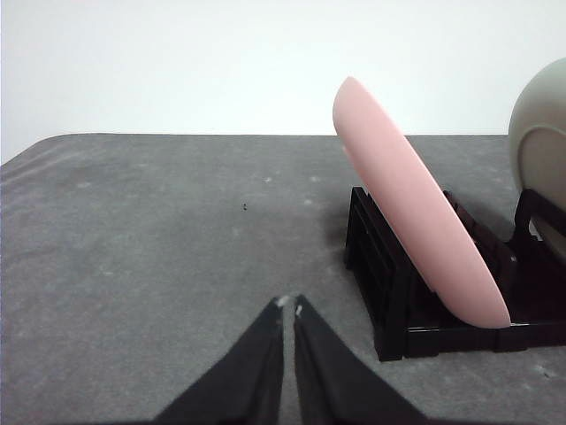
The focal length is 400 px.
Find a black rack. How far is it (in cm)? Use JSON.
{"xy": [413, 323], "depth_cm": 27.7}
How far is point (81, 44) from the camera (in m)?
0.652
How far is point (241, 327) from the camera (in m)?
0.304
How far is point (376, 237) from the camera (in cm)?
28.9
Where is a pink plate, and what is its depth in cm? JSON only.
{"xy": [435, 239], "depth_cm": 19.9}
